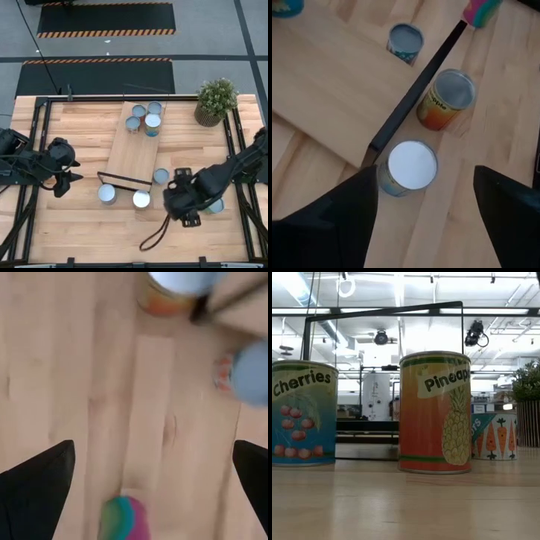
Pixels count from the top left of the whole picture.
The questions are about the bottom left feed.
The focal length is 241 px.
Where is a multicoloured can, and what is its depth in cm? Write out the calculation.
Pixel: (126, 514)
Endpoints: (100, 517), (146, 517)
Size in the image = 146 - 100 = 46 px
Actual size ≈ 5.4 cm
Depth = focal length * actual size / size in the image = 241 * 5.4 / 46 = 28.3 cm
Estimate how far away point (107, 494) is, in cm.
31.1
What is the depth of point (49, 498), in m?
0.080
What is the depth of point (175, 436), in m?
0.301
